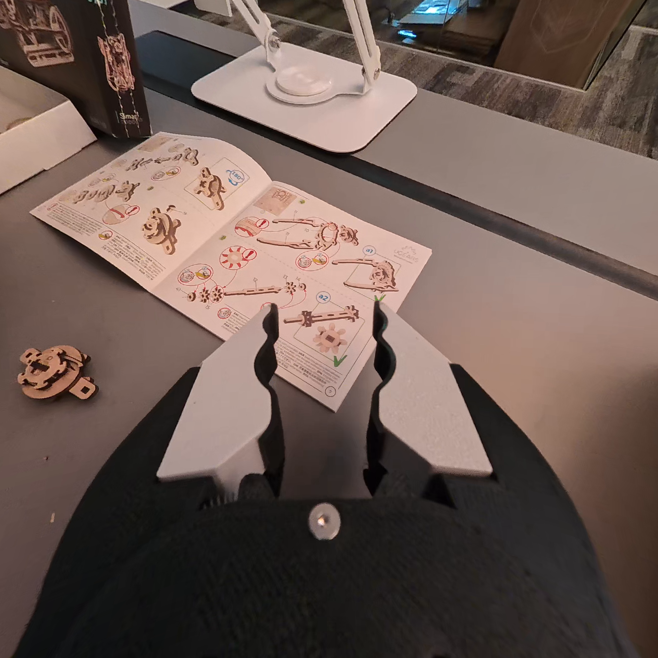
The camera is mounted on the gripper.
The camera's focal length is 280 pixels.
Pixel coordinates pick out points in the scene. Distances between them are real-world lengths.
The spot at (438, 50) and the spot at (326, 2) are 4 ft apart.
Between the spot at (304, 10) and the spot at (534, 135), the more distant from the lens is the spot at (304, 10).
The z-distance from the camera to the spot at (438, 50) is 7 ft.
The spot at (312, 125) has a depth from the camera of 1 ft.
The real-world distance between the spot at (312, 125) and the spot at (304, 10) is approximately 11 ft.
